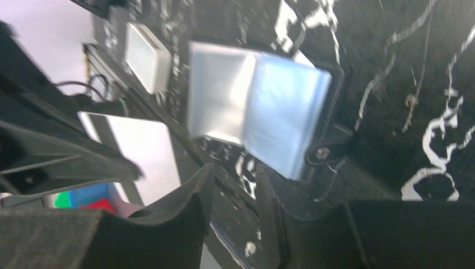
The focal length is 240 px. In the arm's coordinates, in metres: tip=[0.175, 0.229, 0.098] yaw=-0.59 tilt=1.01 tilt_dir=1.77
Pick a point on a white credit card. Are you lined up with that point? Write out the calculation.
White credit card: pixel (134, 137)
Going straight down, the gripper lands at: (301, 146)
Offset right in the picture ≈ -0.035 m
Offset up in the picture ≈ 0.021 m
Picture right, in the arm's axes = (cos(yaw), sin(yaw)) = (cos(-0.59), sin(-0.59)) = (0.831, -0.556)
Picture up, in the arm's axes = (-sin(yaw), cos(yaw)) = (0.556, 0.831)
Move = offset right × picture right + offset up × picture up = -0.035 × (0.831, -0.556) + 0.021 × (0.556, 0.831) = (-0.017, 0.037) m
New position = tip + move = (0.175, 0.229) + (-0.017, 0.037) = (0.158, 0.266) m
Distance to move = √((-0.017)² + 0.037²) = 0.041 m
Lined up (within 0.02 m)? 0.041 ≥ 0.02, so no
